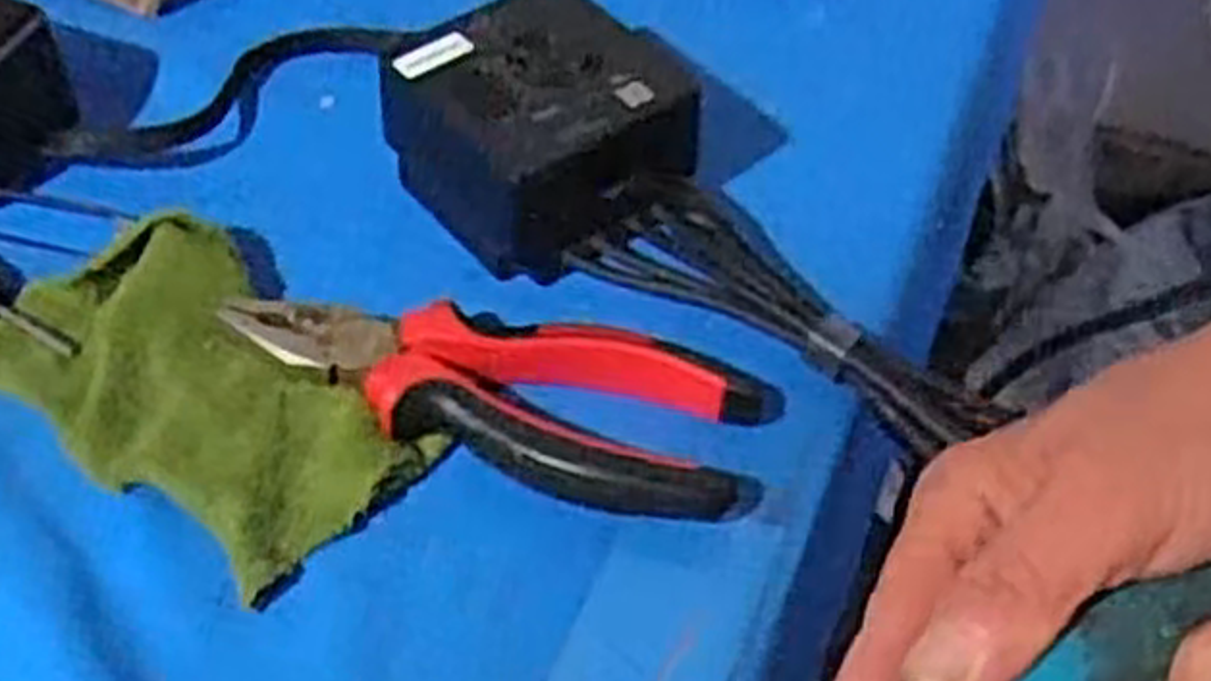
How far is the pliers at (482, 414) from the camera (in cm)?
40.9
